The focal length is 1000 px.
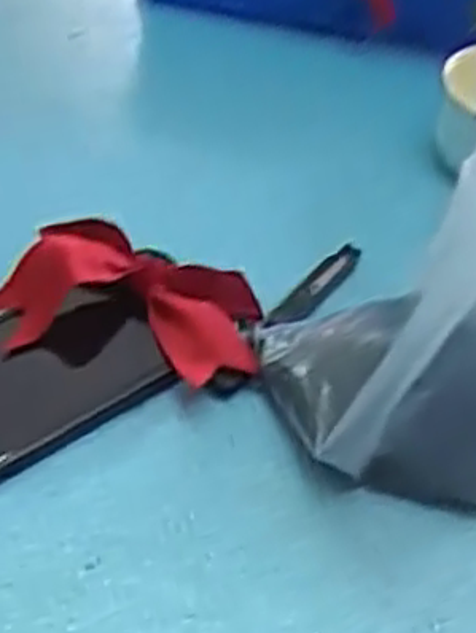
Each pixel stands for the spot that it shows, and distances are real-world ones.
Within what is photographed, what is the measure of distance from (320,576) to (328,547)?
15 millimetres

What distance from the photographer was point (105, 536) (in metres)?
0.419

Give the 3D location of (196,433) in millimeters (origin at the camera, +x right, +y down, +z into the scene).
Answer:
(-19, 55, 462)

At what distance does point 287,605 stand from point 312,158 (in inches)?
14.48

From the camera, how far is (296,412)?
1.512ft

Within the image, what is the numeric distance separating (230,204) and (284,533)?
0.310 m

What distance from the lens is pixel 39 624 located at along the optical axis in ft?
1.275

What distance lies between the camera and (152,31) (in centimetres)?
67.9

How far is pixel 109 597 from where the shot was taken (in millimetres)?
402

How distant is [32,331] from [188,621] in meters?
0.163

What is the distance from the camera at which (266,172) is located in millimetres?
684

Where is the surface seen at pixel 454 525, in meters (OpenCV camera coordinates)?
(0.097, 0.094, 0.441)

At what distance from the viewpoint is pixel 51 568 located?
15.87 inches

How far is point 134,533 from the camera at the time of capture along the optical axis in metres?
0.422

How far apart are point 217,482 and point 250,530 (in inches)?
1.07

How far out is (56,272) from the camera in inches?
19.17

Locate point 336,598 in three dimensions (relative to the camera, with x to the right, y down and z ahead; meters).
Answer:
(0.042, 0.119, 0.413)

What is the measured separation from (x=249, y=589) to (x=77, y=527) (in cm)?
7.8
